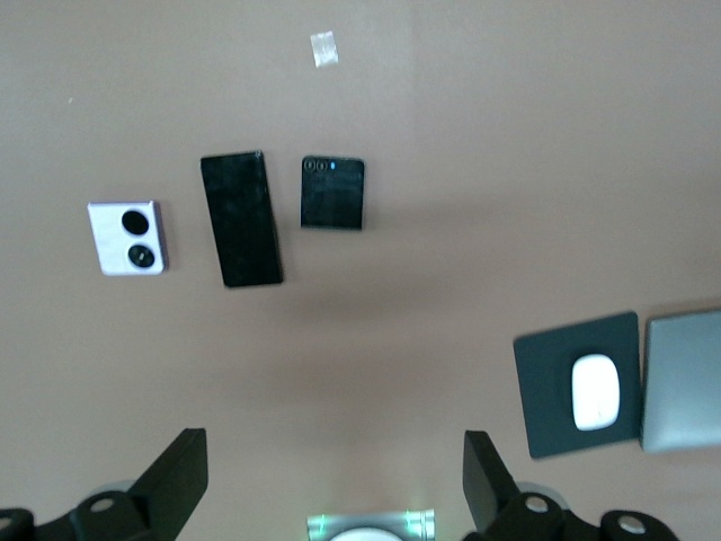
Q1. Give me the range from the camera to the point at (x=101, y=30).
A1. ~449 millimetres

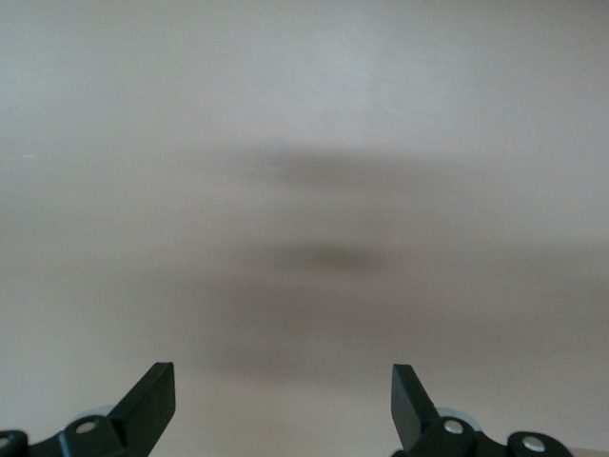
Q2. Give me the range from the camera to the point at (x=116, y=261).
A2. ~440 millimetres

